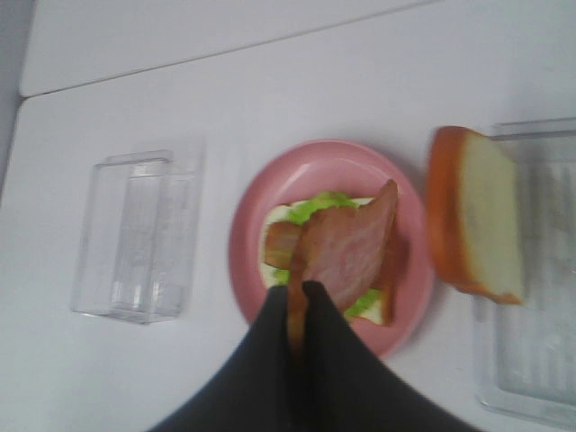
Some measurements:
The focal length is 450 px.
Of point <187, 389> and point <383, 349>, the one in front from the camera's view is point <383, 349>.
The distance from the camera to point <337, 156> is 43.6 centimetres.
Between point <277, 175> and point <538, 198>, the one that lies farther from the camera is point <277, 175>.
